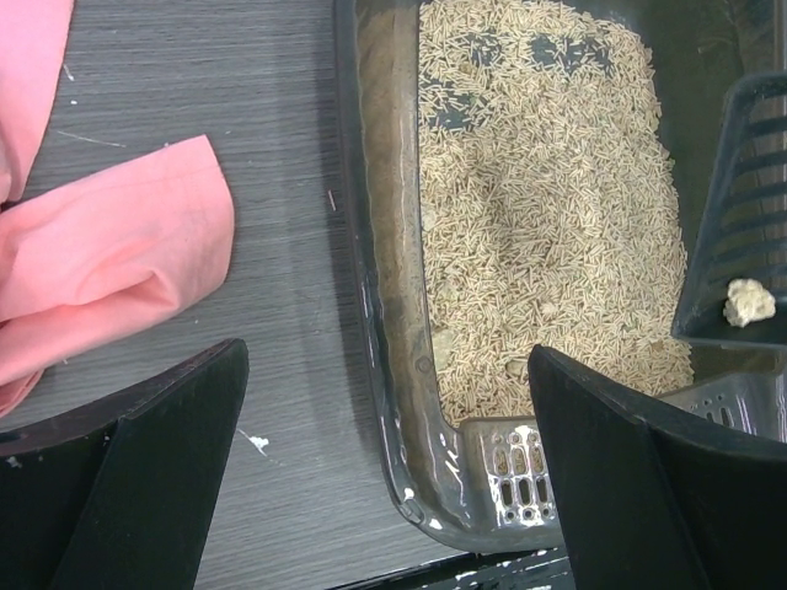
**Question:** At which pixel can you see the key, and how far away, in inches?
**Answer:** I don't see the key anywhere in the frame.

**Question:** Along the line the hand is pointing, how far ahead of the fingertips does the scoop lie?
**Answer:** Still 1.5 inches.

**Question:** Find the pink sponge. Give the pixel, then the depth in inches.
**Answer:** I can't see the pink sponge here.

